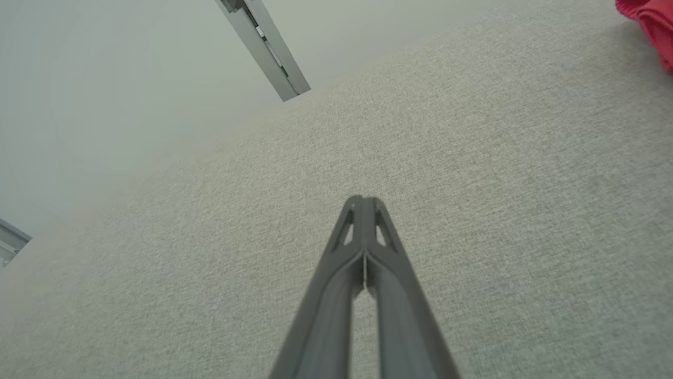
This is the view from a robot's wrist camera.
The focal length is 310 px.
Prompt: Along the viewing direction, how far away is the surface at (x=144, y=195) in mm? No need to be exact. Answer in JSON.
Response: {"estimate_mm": 431}

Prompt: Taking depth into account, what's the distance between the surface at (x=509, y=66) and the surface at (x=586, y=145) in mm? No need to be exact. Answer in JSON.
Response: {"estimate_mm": 110}

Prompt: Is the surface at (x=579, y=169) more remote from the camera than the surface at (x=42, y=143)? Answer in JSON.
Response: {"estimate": false}

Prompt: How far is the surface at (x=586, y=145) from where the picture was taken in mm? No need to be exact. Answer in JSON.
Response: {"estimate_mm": 169}

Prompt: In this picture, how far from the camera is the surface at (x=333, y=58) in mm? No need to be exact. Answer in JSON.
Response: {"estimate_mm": 685}

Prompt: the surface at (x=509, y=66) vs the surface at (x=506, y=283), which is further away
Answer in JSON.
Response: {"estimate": "surface at (x=509, y=66)"}

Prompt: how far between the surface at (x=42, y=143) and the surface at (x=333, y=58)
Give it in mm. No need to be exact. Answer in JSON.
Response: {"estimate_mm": 764}

